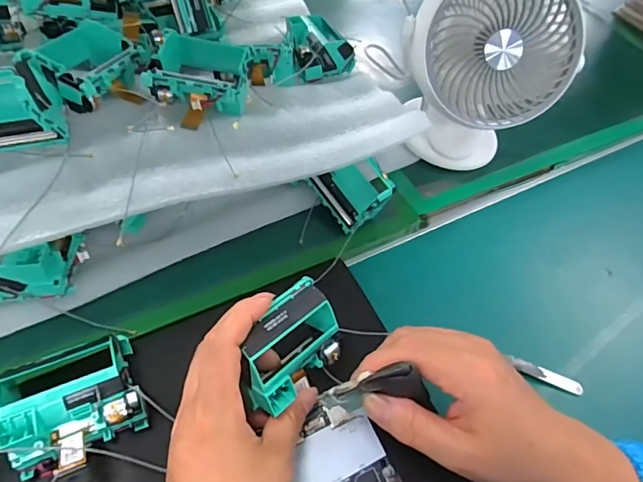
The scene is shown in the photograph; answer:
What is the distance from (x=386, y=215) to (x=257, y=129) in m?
0.142

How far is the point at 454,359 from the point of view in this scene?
0.244m

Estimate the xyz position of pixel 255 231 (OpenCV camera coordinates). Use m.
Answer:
(-0.057, -0.009, 0.406)

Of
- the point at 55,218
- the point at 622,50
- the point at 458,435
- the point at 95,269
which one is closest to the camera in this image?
the point at 458,435

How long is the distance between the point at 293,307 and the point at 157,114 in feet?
0.634

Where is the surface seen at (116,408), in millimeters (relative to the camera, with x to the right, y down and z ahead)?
(-118, 97, 286)

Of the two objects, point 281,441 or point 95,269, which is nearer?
point 281,441

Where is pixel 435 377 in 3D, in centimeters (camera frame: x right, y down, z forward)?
(6.2, 7.3, 24.6)

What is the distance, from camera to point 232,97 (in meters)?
0.336

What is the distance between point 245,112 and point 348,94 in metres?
0.099

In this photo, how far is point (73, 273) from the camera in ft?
1.149

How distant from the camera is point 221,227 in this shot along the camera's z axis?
0.400 m

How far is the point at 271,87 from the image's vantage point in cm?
40.5

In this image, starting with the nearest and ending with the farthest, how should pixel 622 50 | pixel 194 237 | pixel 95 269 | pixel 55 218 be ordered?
pixel 55 218 → pixel 95 269 → pixel 194 237 → pixel 622 50

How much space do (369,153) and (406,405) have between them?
178 mm

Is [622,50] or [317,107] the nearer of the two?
[317,107]

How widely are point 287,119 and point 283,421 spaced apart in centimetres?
22.7

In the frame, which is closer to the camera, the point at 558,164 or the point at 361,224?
the point at 361,224

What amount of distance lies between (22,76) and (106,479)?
0.828ft

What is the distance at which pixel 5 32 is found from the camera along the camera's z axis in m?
0.398

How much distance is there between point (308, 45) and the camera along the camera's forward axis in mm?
431

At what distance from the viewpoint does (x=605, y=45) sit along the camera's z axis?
742 millimetres

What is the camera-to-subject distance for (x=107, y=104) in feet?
1.167
